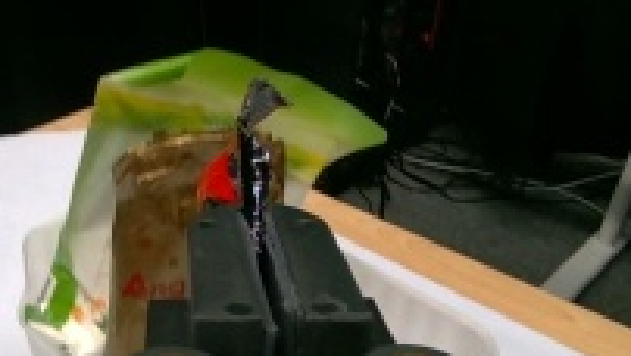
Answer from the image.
Question: Is the spot at pixel (379, 354) nearer to the camera than the spot at pixel (7, 201), or the other way round?
Answer: It's the spot at pixel (379, 354).

Question: depth from camera for the spot at pixel (566, 329)
Answer: I'd say 517mm.

Question: What's the z-distance of the spot at pixel (591, 351) from the camera?
Answer: The spot at pixel (591, 351) sits about 498mm away.

Question: Looking at this photo, what's the depth of the spot at pixel (379, 207)?
Answer: Estimated at 1871mm.

Question: At what distance from the camera does the spot at pixel (576, 192) appear?
Answer: Approximately 2020mm.

